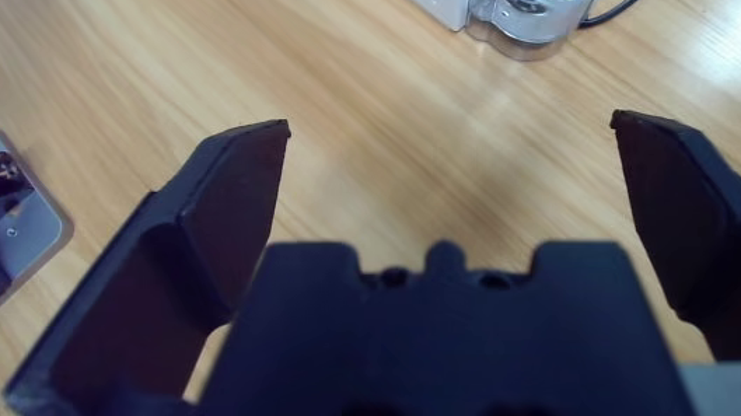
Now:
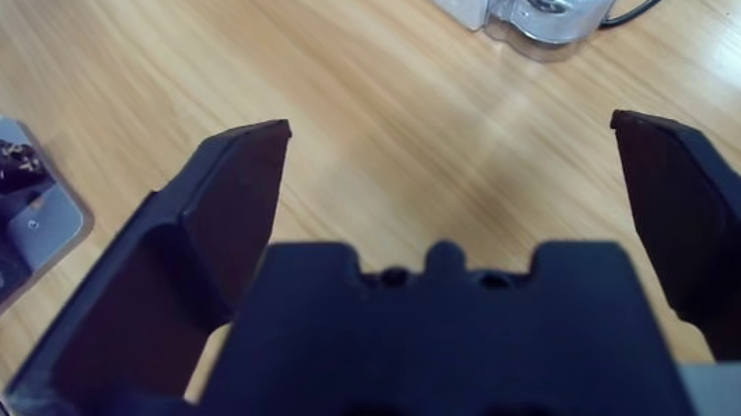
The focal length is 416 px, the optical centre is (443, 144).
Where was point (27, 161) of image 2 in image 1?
[5, 169]
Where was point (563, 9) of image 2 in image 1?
[544, 9]
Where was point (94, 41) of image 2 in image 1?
[71, 46]
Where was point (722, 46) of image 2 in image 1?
[699, 44]
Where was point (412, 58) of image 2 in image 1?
[394, 59]
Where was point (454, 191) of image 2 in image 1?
[438, 191]
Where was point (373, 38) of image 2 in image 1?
[355, 40]
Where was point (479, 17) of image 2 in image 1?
[460, 18]
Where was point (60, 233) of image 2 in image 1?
[39, 241]
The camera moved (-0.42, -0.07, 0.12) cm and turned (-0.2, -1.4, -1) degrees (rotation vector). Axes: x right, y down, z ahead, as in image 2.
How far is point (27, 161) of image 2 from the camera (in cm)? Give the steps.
In image 1: (5, 169)
Lens distortion: too large to triangulate
Depth ≈ 24.9 cm
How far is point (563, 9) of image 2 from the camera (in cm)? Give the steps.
In image 1: (544, 9)
Lens distortion: small
Without the rotation = (544, 9) rotated by (0.2, 1.4, 1) degrees = (557, 8)
Shift in x = 557 − 563 = -6 px, too small to triangulate
Depth ≈ 25.0 cm
